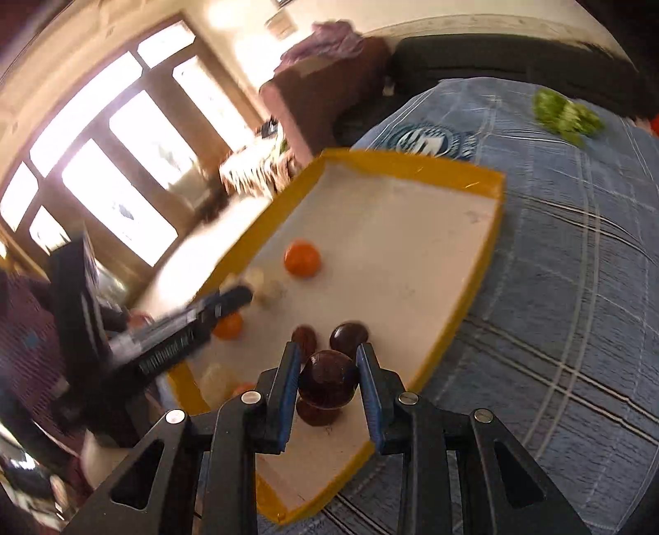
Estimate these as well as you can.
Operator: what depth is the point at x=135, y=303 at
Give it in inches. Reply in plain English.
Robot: Along the camera's viewing axis, the point at x=135, y=303 is 101.1 inches out.
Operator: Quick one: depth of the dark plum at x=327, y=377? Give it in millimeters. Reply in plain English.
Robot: The z-distance from the camera to the dark plum at x=327, y=377 is 105 millimeters.
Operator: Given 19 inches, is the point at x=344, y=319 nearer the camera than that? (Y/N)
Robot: Y.
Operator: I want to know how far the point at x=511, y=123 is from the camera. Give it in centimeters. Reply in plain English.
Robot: The z-distance from the camera to the point at x=511, y=123 is 24.7 centimeters.
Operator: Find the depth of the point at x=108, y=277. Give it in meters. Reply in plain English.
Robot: Seen from the camera, the point at x=108, y=277 lies at a depth of 2.217 meters.
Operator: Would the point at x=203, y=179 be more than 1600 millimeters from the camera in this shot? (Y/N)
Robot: Y.
